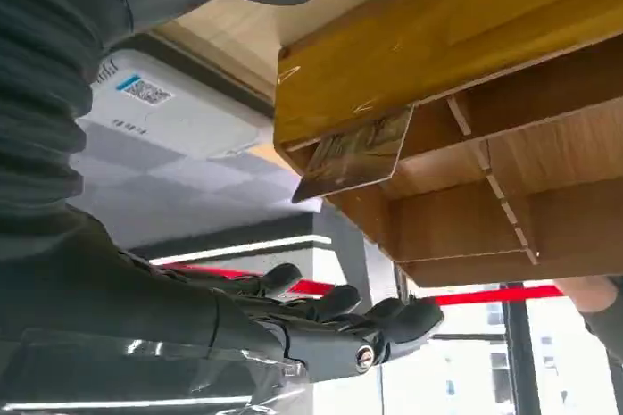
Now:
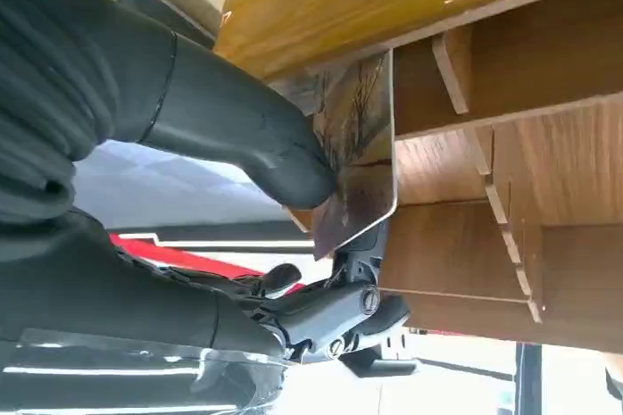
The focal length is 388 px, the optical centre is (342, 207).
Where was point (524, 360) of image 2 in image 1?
[512, 318]
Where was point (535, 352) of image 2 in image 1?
[520, 309]
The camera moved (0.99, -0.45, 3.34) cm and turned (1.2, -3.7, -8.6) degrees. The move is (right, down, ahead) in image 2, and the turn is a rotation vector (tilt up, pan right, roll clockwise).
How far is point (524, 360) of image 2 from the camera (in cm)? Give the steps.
Same point in image 1: (512, 318)
Lens distortion: small
Without the rotation = (512, 318) rotated by (-1.2, 3.7, 8.6) degrees = (524, 357)
Disparity in y = 357 - 360 = -3 px, too small to triangulate
Depth by eye ≈ 295.4 cm
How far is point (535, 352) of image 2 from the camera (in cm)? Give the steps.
Same point in image 1: (520, 309)
Lens distortion: small
Without the rotation = (520, 309) rotated by (-1.2, 3.7, 8.6) degrees = (534, 350)
Disparity in y = 350 - 352 = -2 px, too small to triangulate
Depth by eye ≈ 295.8 cm
